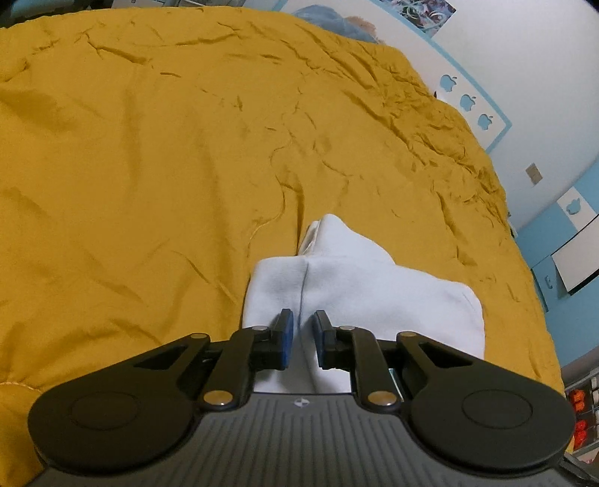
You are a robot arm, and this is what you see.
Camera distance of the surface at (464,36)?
41.6 in

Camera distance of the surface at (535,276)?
56.7 in

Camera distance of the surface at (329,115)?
17.9 in

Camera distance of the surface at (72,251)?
4.3 in

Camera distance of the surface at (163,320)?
4.9 in

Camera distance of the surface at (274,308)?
5.9 in

